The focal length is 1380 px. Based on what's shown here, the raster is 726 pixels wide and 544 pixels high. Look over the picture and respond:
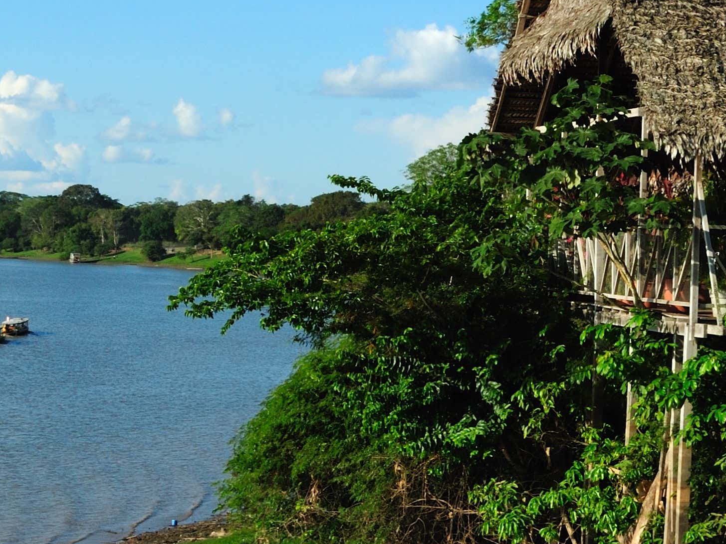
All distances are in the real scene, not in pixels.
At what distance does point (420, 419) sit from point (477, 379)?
29.5 inches

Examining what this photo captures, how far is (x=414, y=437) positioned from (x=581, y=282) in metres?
2.43

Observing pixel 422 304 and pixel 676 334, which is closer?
pixel 676 334

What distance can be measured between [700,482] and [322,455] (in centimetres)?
663

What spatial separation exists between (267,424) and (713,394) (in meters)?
8.81

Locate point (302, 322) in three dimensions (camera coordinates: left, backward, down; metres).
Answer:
(0.67, -15.36, 0.57)

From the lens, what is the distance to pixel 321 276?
15066mm

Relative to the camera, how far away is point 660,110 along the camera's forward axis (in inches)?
470

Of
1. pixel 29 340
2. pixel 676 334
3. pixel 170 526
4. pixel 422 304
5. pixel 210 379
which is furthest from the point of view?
pixel 29 340

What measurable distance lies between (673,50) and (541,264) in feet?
10.7

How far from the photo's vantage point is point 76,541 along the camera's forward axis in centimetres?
2479

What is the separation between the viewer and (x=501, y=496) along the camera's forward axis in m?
14.9

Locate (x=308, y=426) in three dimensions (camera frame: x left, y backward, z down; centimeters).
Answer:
(75, -1869, 209)

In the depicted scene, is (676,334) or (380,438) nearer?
(676,334)

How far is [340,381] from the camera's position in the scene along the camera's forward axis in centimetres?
1681

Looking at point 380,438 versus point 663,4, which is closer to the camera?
point 663,4

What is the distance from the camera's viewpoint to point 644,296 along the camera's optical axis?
518 inches

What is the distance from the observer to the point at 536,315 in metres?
14.9

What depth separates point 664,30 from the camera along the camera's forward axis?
12.8 meters

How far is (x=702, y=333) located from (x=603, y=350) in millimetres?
2224

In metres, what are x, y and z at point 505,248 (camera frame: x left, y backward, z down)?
(-1.41, -13.85, -0.24)

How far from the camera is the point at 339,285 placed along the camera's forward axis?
1490 cm

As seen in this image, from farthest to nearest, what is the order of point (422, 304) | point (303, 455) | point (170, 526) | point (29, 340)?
point (29, 340), point (170, 526), point (303, 455), point (422, 304)
